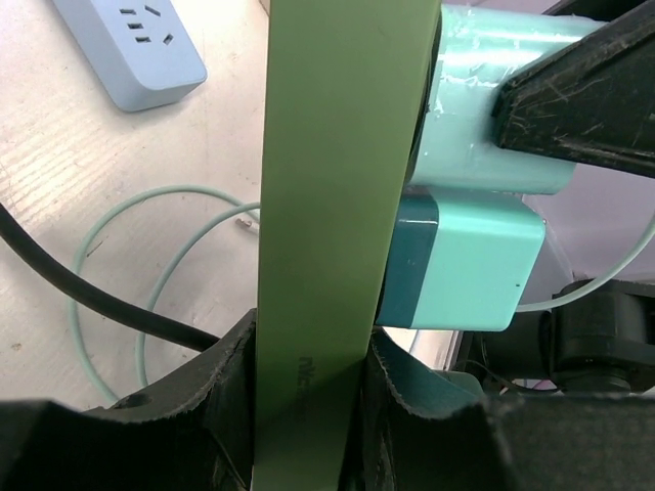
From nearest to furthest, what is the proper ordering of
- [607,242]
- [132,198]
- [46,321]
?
[46,321] < [132,198] < [607,242]

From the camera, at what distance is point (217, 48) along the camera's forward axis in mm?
246

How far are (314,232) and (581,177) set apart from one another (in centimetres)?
58.4

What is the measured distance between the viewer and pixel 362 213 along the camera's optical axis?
0.084 m

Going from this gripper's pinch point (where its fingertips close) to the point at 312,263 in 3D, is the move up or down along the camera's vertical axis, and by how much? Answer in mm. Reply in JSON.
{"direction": "up", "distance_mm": 21}

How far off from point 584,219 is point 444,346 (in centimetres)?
37.9

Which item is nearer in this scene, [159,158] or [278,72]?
[278,72]

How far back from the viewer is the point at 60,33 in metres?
0.185

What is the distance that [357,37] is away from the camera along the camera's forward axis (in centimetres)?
7.1

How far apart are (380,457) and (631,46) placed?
0.323 ft

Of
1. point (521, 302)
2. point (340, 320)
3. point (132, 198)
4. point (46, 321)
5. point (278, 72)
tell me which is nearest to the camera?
point (278, 72)

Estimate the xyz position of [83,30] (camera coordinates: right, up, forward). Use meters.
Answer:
(-0.113, 0.098, 0.177)

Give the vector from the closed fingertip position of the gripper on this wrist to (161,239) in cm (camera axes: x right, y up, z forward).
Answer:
(-8.0, 2.9, 5.3)

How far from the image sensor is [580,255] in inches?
25.16

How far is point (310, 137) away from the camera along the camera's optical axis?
0.077 meters

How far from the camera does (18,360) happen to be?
15.4 centimetres

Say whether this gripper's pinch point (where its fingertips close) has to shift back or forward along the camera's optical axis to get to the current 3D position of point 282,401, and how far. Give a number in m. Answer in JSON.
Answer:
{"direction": "back", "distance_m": 0.044}

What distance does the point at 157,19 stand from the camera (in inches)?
7.46

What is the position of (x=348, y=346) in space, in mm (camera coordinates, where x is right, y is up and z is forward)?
(4, -24, 99)

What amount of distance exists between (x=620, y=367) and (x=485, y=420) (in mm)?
323

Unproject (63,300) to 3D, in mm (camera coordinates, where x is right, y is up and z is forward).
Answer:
(-115, -22, 168)

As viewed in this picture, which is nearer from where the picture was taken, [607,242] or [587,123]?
[587,123]

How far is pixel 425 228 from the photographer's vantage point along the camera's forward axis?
99mm

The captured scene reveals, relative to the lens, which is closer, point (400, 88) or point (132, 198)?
point (400, 88)

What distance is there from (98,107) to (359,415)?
18.5 centimetres

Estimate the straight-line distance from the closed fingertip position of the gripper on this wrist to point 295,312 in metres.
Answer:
0.056

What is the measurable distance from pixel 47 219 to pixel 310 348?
0.465ft
